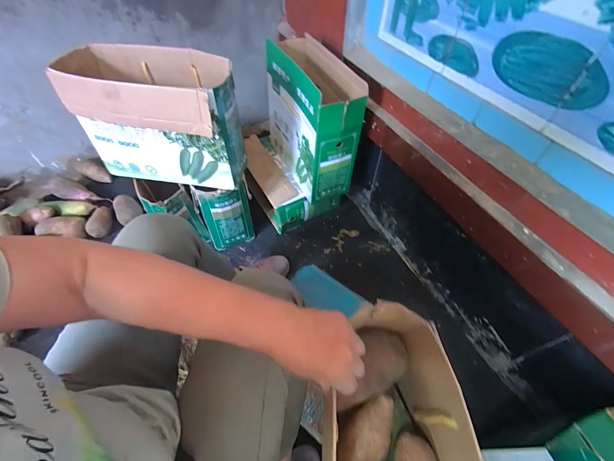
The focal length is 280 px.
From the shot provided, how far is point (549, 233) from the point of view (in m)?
0.477

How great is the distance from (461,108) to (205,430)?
713 mm

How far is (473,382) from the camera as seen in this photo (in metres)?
0.728

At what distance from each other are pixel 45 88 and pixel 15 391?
3.321 ft

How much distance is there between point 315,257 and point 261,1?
0.858 meters

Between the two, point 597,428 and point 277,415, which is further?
point 597,428

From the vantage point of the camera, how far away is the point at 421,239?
80.3cm

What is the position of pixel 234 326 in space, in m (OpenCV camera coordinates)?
(-0.073, 0.097, 0.286)

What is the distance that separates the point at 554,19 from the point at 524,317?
52.7 centimetres

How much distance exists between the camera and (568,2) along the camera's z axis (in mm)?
398

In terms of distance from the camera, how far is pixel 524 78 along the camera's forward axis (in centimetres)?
47.7

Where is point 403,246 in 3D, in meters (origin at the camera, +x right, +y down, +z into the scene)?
(0.306, 0.051, 0.906)

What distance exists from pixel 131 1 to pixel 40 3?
0.690 ft

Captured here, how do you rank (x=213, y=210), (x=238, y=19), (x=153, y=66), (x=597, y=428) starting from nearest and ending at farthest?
(x=597, y=428) → (x=153, y=66) → (x=213, y=210) → (x=238, y=19)

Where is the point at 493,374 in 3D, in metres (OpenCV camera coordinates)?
(0.469, 0.362, 0.718)

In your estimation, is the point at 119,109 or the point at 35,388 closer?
the point at 35,388

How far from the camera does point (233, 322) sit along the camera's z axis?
0.935 ft

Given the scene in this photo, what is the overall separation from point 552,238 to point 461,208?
7.15 inches

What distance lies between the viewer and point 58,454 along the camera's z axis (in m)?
0.189

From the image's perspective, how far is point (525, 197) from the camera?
48.3 cm

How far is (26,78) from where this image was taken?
812mm

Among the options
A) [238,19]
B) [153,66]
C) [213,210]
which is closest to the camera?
[153,66]

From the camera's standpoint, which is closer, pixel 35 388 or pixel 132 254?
pixel 35 388
